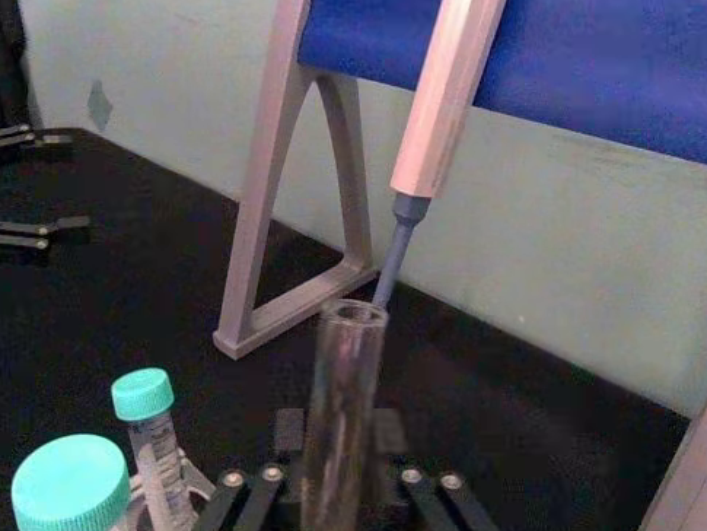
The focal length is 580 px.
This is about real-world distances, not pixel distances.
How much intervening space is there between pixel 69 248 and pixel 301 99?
1.013ft

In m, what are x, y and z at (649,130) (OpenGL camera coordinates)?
(0.120, 0.055, -0.239)

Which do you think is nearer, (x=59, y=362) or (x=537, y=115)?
(x=537, y=115)

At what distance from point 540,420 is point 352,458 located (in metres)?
0.28

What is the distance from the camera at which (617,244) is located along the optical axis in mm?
394

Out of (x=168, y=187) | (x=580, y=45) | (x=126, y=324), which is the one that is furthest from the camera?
(x=168, y=187)

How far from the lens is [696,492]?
9.67 inches

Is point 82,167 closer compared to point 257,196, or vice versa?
point 257,196

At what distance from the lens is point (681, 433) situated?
0.39 m

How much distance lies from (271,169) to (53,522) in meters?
0.25

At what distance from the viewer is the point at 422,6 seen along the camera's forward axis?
29.1 cm

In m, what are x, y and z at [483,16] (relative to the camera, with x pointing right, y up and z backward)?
(0.057, 0.109, -0.251)

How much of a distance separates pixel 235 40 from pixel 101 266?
10.13 inches

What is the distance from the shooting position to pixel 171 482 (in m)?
0.23

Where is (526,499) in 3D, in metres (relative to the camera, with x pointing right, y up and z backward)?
(0.099, -0.134, -0.339)

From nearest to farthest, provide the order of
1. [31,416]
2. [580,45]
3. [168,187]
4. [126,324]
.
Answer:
1. [580,45]
2. [31,416]
3. [126,324]
4. [168,187]

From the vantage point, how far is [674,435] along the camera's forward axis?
15.25 inches

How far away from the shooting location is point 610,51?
24.4 centimetres

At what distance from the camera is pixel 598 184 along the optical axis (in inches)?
15.25

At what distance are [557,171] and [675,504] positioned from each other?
0.22 metres

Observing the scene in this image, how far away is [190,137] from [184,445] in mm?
423

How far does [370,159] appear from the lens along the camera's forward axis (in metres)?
0.50
